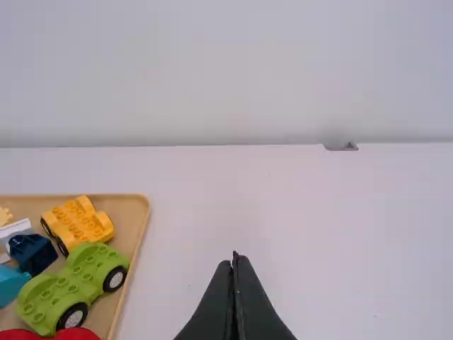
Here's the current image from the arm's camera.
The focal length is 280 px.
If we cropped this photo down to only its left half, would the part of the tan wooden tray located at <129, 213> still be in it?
yes

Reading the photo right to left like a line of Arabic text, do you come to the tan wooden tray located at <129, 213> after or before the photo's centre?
after

